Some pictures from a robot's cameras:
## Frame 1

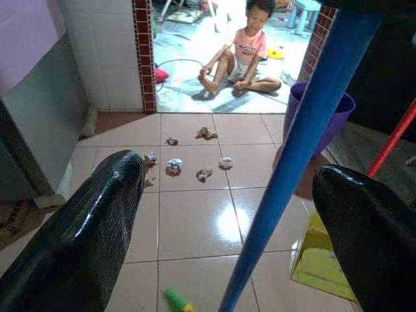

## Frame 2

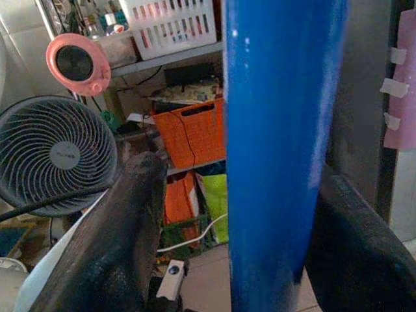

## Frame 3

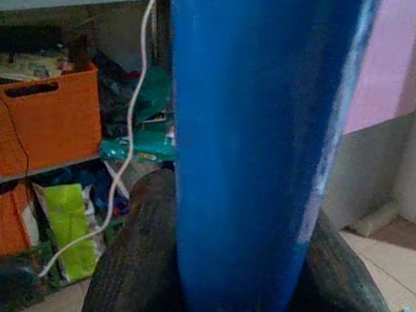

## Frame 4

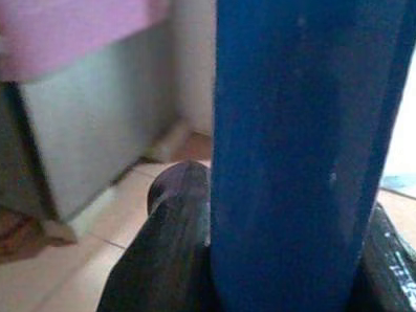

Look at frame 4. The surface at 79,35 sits 909 millimeters from the camera.
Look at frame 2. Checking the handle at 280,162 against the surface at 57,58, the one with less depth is the handle at 280,162.
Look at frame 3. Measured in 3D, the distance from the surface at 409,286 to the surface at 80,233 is 931 millimeters.
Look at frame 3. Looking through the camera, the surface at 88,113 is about 783 millimeters away.
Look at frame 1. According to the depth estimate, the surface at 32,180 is 819 millimeters from the camera.
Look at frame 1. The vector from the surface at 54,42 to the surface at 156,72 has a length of 666 millimeters.
